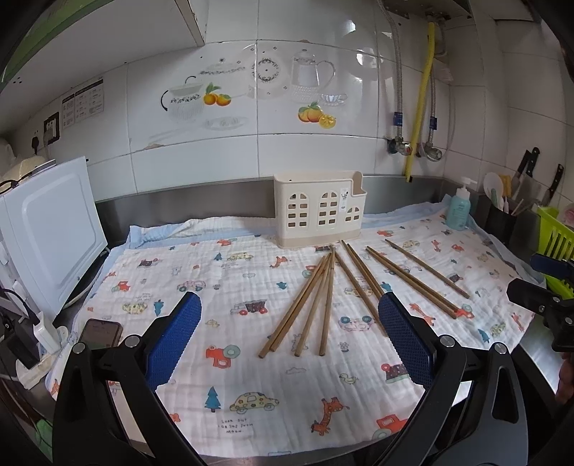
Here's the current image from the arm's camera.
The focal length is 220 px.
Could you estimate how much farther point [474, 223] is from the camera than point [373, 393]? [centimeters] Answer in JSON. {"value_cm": 30.9}
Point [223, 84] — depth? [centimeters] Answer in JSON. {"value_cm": 41.0}
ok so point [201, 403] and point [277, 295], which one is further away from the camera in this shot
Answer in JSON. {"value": "point [277, 295]"}
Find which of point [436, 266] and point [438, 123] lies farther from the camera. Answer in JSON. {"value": "point [438, 123]"}
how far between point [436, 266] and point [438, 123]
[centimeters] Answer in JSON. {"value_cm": 51.2}
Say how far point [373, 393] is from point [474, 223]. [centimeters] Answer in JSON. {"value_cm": 59.2}
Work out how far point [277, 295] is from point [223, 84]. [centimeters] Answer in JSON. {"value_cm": 46.5}
